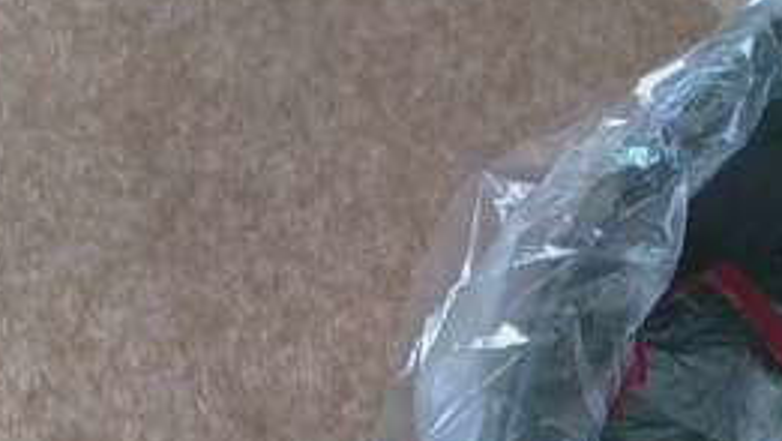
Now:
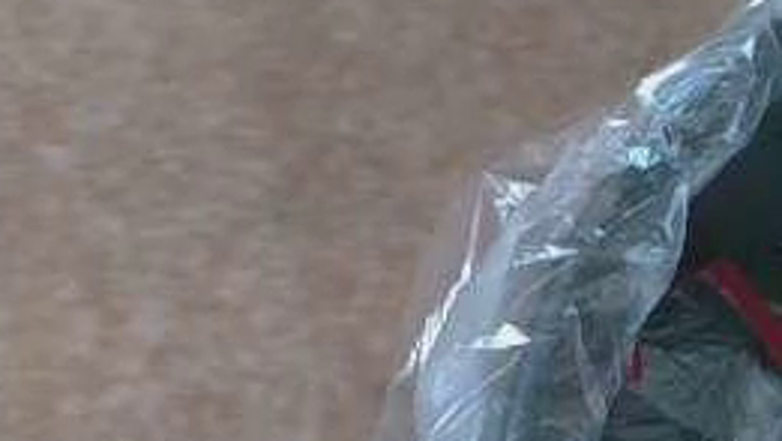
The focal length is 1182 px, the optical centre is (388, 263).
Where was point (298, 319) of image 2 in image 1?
[170, 356]
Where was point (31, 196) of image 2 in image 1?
out of view
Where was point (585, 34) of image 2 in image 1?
[447, 61]
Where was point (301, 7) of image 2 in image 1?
[164, 47]
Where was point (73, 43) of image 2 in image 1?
out of view
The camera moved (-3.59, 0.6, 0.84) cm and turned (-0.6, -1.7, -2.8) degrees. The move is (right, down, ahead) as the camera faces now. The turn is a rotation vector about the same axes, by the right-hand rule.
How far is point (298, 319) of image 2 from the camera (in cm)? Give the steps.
Match in image 1: (170, 356)
Lens distortion: small
Corrected for the turn = (170, 356) rotated by (0.6, 1.7, 2.8) degrees = (202, 333)
Shift in x = 202 - 298 = -96 px
Pixels from centre = 202 - 388 = -186 px
Depth = (focal length × move right - pixels from centre × move ahead) / shift = (1182 × (-3.59) - (-186) × 0.84) / (-96) = (-4243.38 - (-156.24)) / (-96) = -4087.14 / (-96) = 42.6 cm
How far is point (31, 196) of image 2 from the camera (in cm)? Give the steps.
Match in image 1: out of view, so can't triangulate
Estimated depth ≈ 43.3 cm
